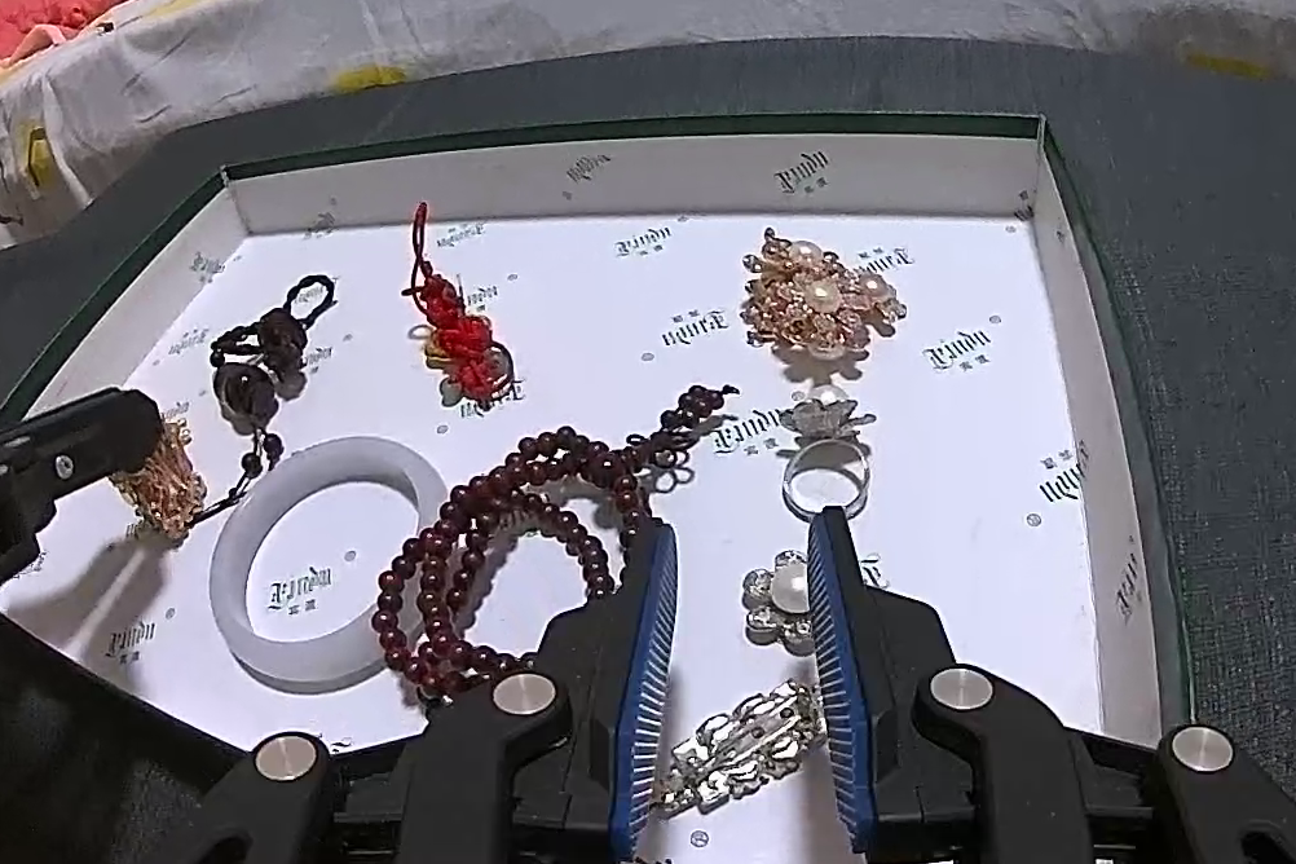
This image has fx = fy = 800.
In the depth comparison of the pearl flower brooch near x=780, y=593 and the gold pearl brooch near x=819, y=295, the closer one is the pearl flower brooch.
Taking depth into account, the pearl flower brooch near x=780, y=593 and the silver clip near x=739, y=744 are 3 centimeters apart.
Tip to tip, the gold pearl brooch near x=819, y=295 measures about 4 centimeters.
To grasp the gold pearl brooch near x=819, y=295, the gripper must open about 3 centimeters.
